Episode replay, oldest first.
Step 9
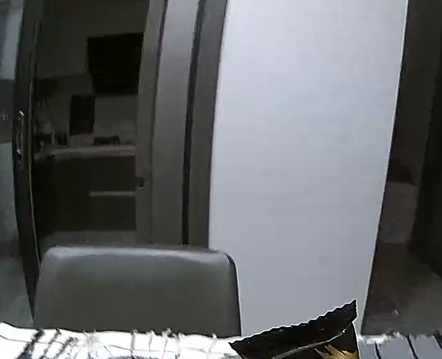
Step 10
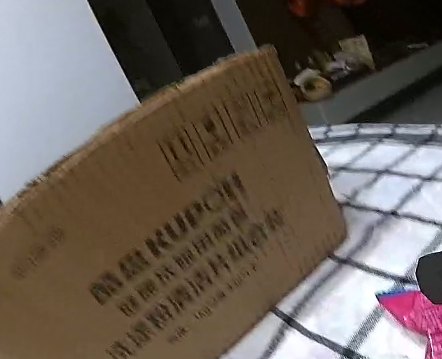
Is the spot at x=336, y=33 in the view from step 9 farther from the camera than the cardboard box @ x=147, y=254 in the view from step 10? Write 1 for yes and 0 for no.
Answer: 1
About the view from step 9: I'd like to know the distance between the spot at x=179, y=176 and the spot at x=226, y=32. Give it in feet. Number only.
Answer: 1.7
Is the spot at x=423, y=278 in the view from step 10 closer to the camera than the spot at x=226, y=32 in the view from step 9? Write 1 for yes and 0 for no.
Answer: 1
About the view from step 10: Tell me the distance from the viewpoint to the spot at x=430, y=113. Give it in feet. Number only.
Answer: 7.7
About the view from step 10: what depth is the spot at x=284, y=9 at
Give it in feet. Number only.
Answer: 8.2
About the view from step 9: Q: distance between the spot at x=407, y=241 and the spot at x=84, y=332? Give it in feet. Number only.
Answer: 10.8
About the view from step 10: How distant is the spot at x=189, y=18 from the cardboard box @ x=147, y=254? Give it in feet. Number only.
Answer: 10.2
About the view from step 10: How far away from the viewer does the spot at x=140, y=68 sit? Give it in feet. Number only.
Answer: 11.9
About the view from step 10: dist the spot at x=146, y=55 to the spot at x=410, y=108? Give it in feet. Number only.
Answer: 7.7
